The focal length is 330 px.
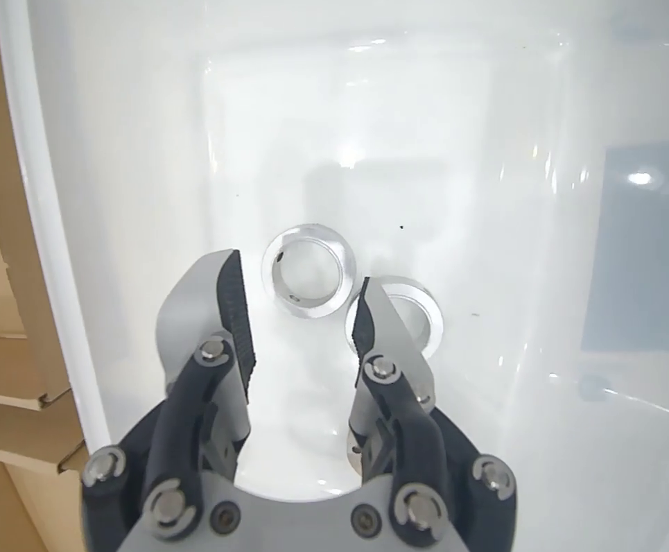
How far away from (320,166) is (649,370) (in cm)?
20.2

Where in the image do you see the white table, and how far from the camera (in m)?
(485,125), 0.159 m

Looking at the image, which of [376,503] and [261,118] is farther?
[261,118]

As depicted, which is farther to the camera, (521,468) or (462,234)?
(521,468)

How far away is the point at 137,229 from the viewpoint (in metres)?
0.195

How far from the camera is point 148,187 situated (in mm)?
187

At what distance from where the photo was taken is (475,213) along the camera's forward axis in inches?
6.65

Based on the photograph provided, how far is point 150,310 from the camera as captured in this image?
20.9 cm

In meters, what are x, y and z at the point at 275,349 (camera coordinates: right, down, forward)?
(-0.036, 0.046, 0.203)

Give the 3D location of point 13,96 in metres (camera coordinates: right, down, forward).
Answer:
(-0.092, -0.052, 0.082)

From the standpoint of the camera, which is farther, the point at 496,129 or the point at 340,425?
the point at 340,425

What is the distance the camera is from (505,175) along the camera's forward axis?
0.163 metres

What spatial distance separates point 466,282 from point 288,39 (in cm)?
14.9

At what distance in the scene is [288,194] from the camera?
0.584 feet

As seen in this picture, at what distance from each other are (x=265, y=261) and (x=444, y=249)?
0.092 m

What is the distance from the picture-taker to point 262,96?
0.548 feet

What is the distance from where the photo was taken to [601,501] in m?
0.205

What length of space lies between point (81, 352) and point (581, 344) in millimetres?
229
